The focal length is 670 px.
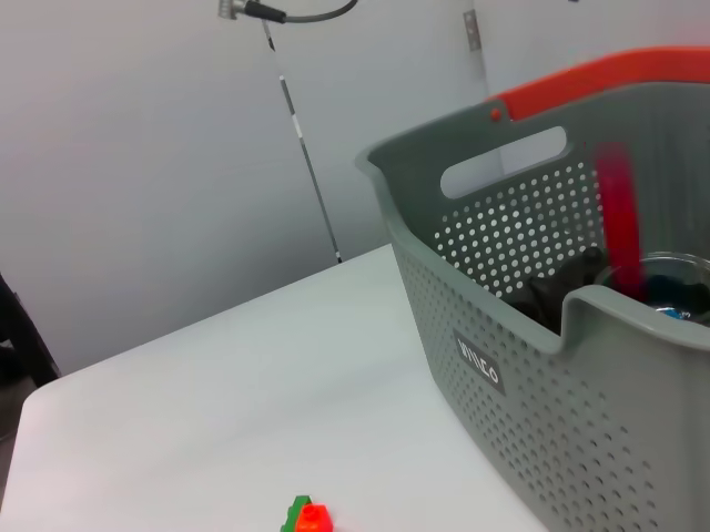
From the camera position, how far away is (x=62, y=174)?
0.818 meters

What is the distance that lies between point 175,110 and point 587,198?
49.9 cm

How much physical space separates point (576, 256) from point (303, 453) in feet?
0.918

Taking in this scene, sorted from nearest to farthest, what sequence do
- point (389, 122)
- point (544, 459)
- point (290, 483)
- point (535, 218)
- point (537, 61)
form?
point (544, 459)
point (290, 483)
point (535, 218)
point (537, 61)
point (389, 122)

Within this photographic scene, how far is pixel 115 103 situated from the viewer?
0.796 meters

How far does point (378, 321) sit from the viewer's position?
0.654 metres

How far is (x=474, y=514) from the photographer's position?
413mm

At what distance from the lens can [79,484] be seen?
557 millimetres

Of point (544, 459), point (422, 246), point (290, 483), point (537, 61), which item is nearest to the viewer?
point (544, 459)

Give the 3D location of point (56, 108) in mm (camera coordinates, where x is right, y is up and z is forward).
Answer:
(-354, 187, 786)

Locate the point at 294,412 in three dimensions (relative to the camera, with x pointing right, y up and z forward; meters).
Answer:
(-0.056, -0.120, 0.561)

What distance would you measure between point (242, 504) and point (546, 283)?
28.6 centimetres

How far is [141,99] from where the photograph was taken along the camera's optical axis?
79.9 cm

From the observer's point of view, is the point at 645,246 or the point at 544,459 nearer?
the point at 544,459

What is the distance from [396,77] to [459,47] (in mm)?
84

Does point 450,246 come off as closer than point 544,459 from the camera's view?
No

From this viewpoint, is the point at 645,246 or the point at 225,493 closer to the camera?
the point at 225,493

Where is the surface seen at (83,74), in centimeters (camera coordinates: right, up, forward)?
(-31.8, 22.3, 77.6)

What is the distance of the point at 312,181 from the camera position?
879 mm

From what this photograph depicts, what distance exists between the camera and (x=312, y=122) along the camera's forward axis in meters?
0.848

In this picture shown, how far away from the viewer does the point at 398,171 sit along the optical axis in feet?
1.644

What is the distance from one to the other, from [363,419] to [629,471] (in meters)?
0.281

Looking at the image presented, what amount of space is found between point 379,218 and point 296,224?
0.374ft
